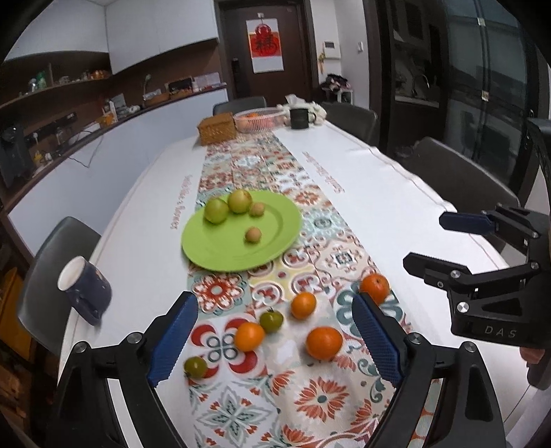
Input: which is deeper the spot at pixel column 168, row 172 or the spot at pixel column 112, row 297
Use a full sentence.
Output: Between the spot at pixel column 168, row 172 and the spot at pixel column 112, row 297, the one lying at greater depth is the spot at pixel column 168, row 172.
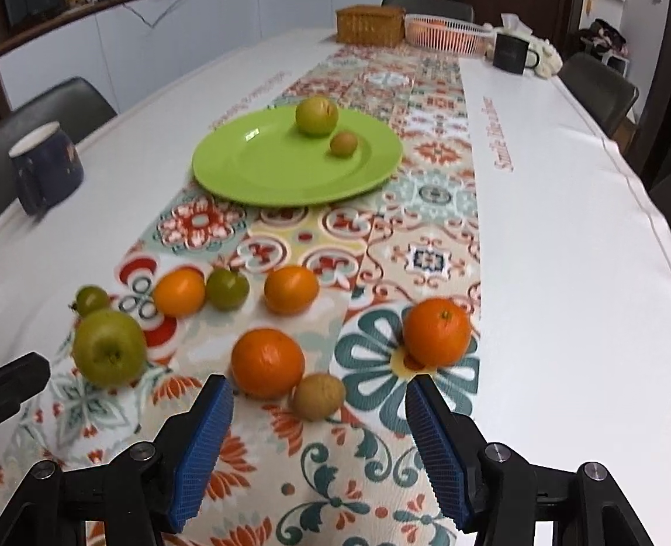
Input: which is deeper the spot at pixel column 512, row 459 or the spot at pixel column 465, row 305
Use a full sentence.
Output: Between the spot at pixel column 512, row 459 and the spot at pixel column 465, row 305, the one lying at greater depth is the spot at pixel column 465, row 305.
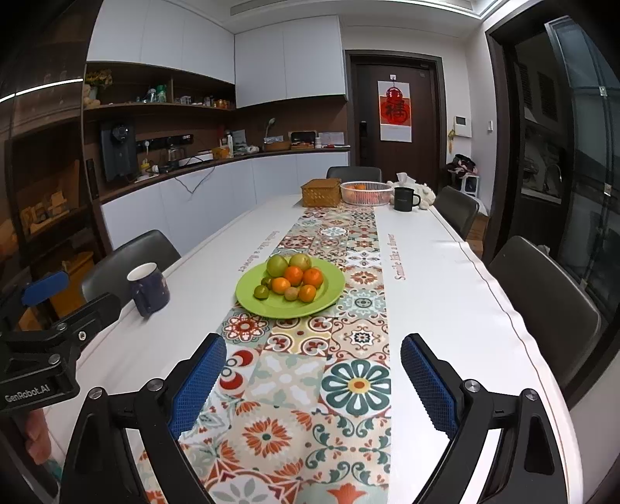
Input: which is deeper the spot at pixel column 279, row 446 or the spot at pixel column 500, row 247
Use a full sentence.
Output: Between the spot at pixel column 279, row 446 and the spot at pixel column 500, row 247, the one lying at greater depth is the spot at pixel column 500, row 247.
